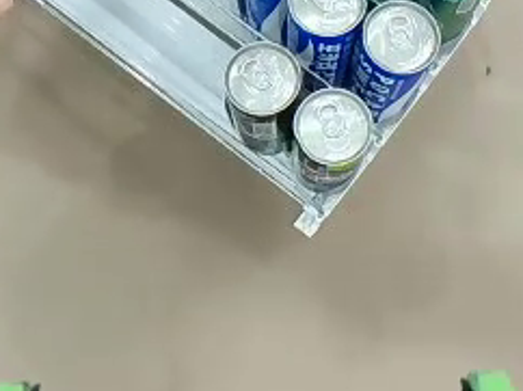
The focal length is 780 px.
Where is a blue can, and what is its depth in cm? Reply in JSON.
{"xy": [403, 37], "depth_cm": 49.7}
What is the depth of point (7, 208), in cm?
62.4
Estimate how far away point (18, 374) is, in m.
0.59
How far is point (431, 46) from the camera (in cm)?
49.6
